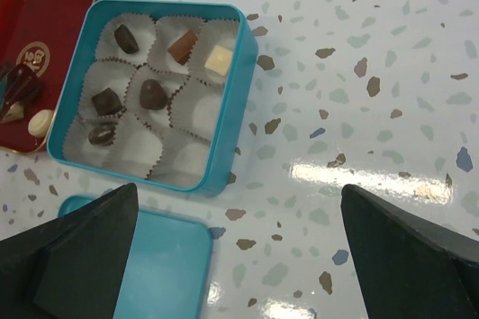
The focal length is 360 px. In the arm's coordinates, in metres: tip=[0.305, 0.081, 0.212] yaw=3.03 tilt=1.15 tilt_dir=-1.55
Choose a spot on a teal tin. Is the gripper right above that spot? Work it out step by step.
Teal tin: pixel (213, 180)
Spot straight below the gripper: (300, 221)
Error right in the picture ≈ -0.073 m
Error up in the picture ≈ 0.035 m
Picture right, in the arm's axes = (cos(yaw), sin(yaw)) = (cos(3.03), sin(3.03)) = (-0.994, 0.111)
Picture up, in the arm's axes = (-sin(yaw), cos(yaw)) = (-0.111, -0.994)
Move = error right × picture right + error up × picture up = -0.073 × (-0.994, 0.111) + 0.035 × (-0.111, -0.994) = (0.069, -0.043) m
New position = tip + move = (0.305, 0.081) + (0.069, -0.043) = (0.374, 0.038) m
Distance to move = √(0.069² + (-0.043)²) = 0.081 m
Lined up (within 0.02 m)? 0.081 ≥ 0.02, so no
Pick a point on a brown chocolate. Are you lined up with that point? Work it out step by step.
Brown chocolate: pixel (182, 48)
Spot straight below the gripper: (300, 221)
Error right in the picture ≈ -0.118 m
Error up in the picture ≈ 0.186 m
Picture right, in the arm's axes = (cos(yaw), sin(yaw)) = (cos(3.03), sin(3.03)) = (-0.994, 0.111)
Picture up, in the arm's axes = (-sin(yaw), cos(yaw)) = (-0.111, -0.994)
Move = error right × picture right + error up × picture up = -0.118 × (-0.994, 0.111) + 0.186 × (-0.111, -0.994) = (0.097, -0.198) m
New position = tip + move = (0.305, 0.081) + (0.097, -0.198) = (0.402, -0.117) m
Distance to move = √(0.097² + (-0.198)²) = 0.220 m
Lined up (within 0.02 m)? 0.220 ≥ 0.02, so no
